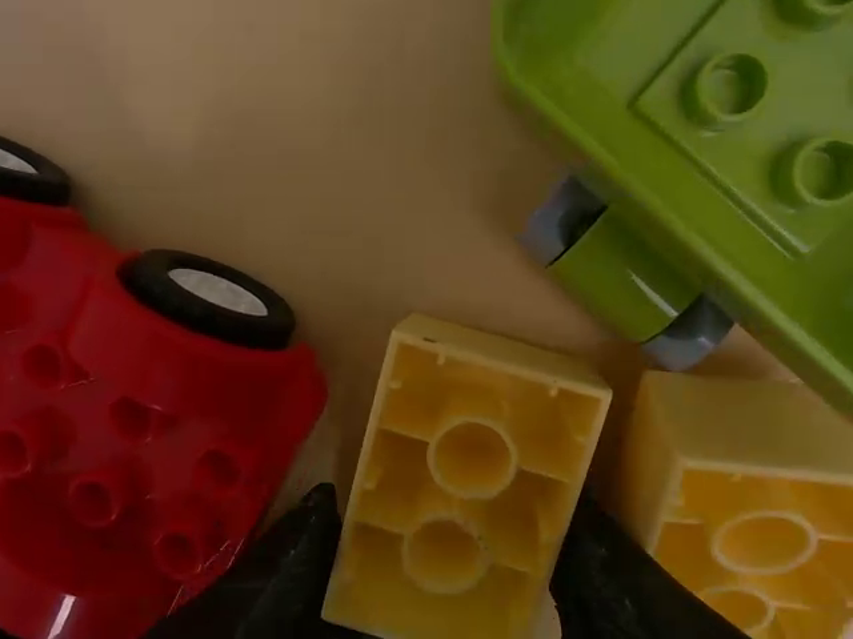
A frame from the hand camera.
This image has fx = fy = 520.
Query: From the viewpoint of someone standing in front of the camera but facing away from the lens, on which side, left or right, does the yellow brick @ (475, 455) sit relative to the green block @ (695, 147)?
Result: left
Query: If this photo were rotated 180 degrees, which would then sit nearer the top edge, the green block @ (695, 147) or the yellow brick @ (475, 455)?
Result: the yellow brick
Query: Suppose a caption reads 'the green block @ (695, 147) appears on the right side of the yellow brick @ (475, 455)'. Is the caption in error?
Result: no
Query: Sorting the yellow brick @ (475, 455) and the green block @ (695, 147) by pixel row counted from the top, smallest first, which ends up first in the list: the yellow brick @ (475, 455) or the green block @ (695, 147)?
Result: the green block
